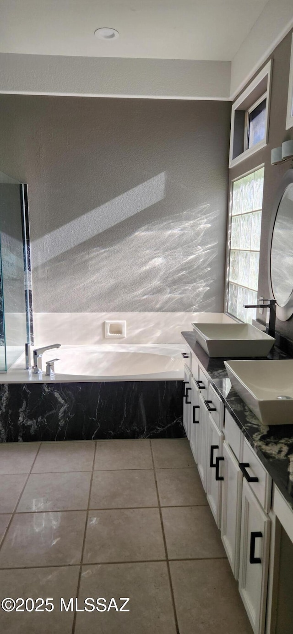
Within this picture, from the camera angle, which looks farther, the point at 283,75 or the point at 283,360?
the point at 283,75

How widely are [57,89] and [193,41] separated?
3.59 ft

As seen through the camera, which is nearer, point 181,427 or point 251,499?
point 251,499

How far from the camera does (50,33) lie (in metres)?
3.14

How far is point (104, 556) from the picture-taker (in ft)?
6.45

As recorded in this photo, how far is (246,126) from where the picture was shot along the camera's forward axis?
359cm

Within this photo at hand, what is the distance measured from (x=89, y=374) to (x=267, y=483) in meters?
2.65

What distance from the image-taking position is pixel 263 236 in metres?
2.93

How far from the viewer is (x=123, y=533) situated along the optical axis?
6.93ft

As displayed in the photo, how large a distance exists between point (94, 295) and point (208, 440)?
2.04 meters

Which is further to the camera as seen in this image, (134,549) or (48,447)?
(48,447)

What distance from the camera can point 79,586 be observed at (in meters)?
1.80

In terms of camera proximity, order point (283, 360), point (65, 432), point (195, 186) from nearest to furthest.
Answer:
1. point (283, 360)
2. point (65, 432)
3. point (195, 186)

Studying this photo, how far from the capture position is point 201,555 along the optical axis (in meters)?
1.97

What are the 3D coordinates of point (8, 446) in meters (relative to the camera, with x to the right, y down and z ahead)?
(-0.90, 0.84, 2.98)

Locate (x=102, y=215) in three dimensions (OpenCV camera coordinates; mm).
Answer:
(-364, -835, 3807)

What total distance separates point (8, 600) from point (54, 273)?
2.57 m

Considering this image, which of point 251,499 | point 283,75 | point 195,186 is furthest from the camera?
point 195,186

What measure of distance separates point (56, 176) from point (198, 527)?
2817 mm

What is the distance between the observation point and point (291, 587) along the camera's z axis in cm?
127

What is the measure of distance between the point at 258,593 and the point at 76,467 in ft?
5.07

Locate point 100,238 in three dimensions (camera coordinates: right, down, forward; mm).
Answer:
(-378, -653, 3828)

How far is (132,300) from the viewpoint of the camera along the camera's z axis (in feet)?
12.9
